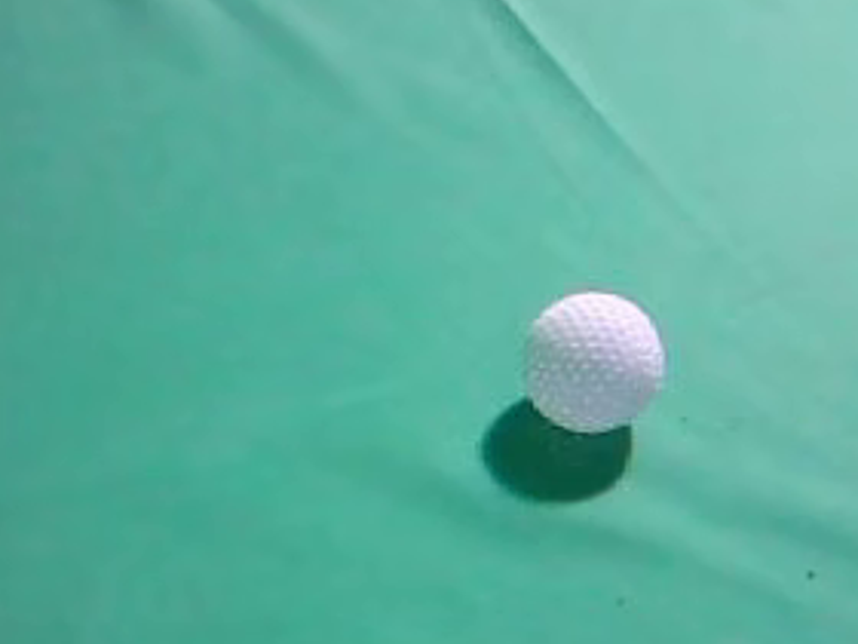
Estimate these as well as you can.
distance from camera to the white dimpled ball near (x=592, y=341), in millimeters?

~410 mm

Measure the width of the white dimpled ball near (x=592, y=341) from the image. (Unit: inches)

~1.5 in

